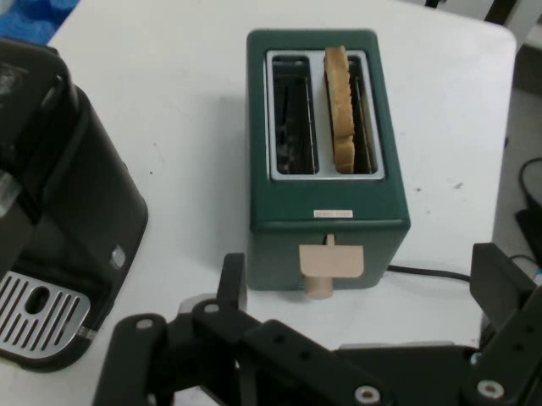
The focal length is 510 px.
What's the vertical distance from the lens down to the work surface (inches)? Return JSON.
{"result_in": 19.8}
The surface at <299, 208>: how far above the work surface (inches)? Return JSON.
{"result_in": 6.2}
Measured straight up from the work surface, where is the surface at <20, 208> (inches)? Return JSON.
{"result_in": 7.7}
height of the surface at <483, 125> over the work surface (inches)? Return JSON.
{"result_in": 0.0}
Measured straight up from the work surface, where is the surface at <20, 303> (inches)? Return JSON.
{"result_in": 0.8}
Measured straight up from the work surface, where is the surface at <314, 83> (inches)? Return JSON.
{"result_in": 6.2}
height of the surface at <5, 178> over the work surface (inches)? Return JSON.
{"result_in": 8.8}
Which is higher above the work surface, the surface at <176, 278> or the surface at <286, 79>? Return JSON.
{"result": "surface at <286, 79>"}
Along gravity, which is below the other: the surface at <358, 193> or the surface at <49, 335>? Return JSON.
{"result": "surface at <49, 335>"}
